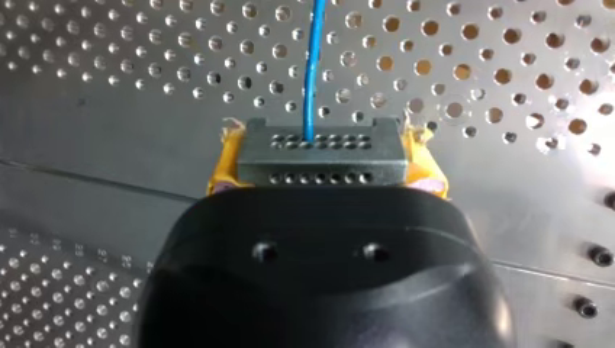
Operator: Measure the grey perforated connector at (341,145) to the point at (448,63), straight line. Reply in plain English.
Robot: The actual distance between the grey perforated connector at (341,145) and the point at (448,63) is close to 0.130 m.
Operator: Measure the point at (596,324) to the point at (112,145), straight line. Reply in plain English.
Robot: The actual distance between the point at (596,324) and the point at (112,145) is close to 0.311 m.
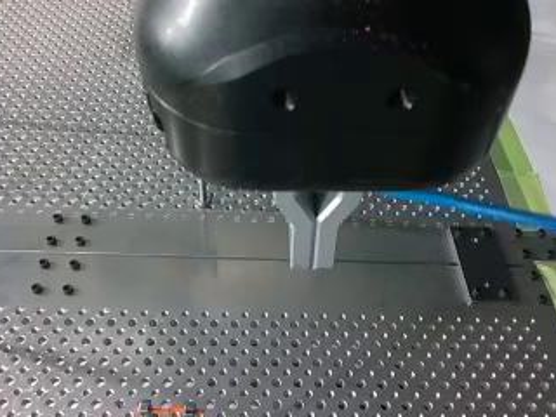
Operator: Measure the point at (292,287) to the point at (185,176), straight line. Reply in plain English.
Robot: The actual distance between the point at (292,287) and the point at (185,176) is close to 0.199 m.
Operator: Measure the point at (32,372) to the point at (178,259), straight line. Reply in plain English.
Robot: The actual distance between the point at (32,372) and the point at (178,259) is close to 0.174 m.
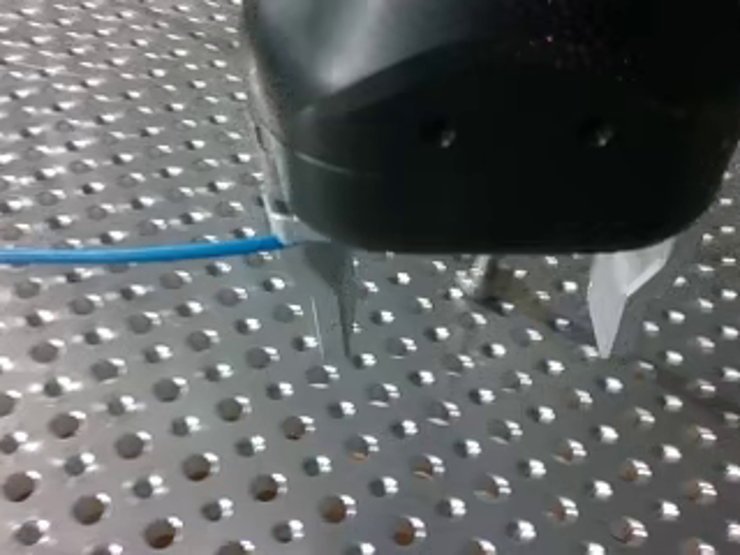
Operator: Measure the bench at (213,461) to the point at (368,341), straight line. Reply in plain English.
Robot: The actual distance between the bench at (213,461) and the point at (368,341) is close to 0.062 m.
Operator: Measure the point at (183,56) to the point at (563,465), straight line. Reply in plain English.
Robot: The actual distance between the point at (183,56) and the point at (563,465) is close to 0.254 m.
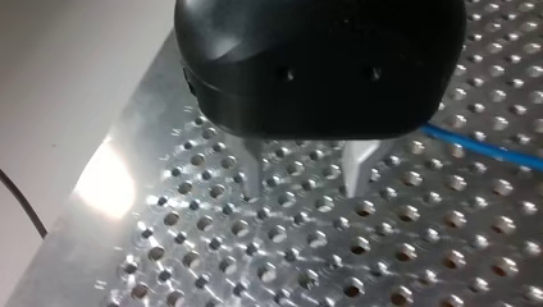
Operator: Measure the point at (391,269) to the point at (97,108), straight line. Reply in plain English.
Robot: The actual distance between the point at (391,269) and the point at (97,108) is close to 0.225 m.
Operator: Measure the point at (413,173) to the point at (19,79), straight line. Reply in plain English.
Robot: The actual distance between the point at (413,173) and the point at (19,79) is close to 0.314 m.
